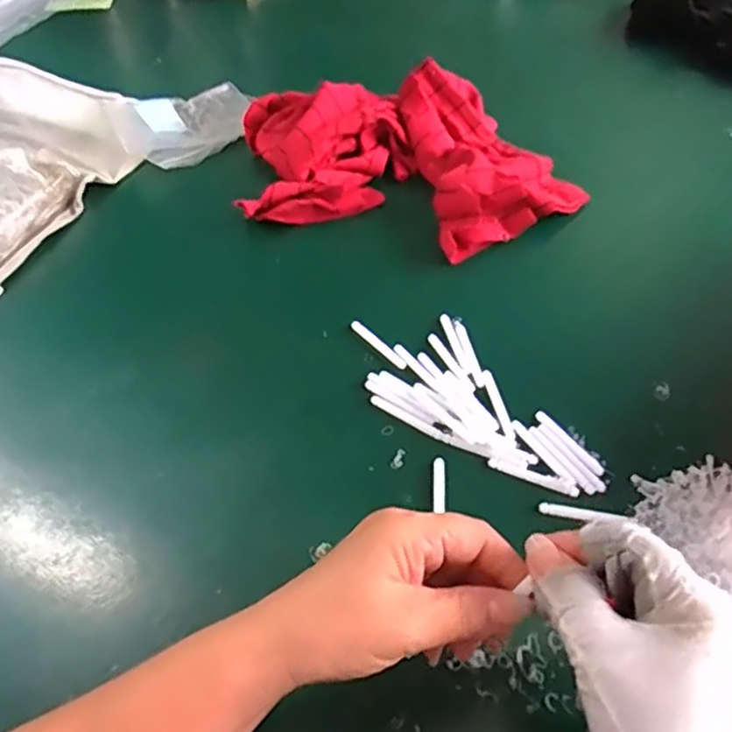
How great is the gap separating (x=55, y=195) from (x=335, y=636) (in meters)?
0.510

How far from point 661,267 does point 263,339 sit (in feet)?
1.135

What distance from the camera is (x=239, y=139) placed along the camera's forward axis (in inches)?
27.26

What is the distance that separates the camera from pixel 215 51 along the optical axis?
37.26 inches

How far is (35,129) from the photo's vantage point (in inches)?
28.51

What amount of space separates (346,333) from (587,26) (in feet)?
1.873

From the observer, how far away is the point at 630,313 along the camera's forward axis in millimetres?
547

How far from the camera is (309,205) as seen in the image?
1.950 feet

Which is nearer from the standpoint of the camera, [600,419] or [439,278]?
[600,419]

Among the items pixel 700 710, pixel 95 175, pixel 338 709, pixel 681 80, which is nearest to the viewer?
pixel 700 710

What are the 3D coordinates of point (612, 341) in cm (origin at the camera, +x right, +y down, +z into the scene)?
(19.2, -1.9, 52.4)

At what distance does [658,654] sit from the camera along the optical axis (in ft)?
0.849

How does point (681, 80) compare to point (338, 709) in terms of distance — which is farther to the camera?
point (681, 80)

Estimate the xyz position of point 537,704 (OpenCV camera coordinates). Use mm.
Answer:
(92, 181, 360)

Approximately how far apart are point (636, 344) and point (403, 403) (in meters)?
0.192

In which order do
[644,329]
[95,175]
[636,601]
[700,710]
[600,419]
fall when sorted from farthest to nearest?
[95,175], [644,329], [600,419], [636,601], [700,710]

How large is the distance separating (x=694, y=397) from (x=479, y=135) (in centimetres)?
32.9

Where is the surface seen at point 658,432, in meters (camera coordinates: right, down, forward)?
(0.197, 0.045, 0.454)

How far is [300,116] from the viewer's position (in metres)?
0.634

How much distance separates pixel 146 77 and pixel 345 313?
642 mm

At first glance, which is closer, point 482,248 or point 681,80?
point 482,248

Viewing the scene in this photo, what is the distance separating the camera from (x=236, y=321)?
536 millimetres

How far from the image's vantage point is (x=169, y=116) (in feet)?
2.299
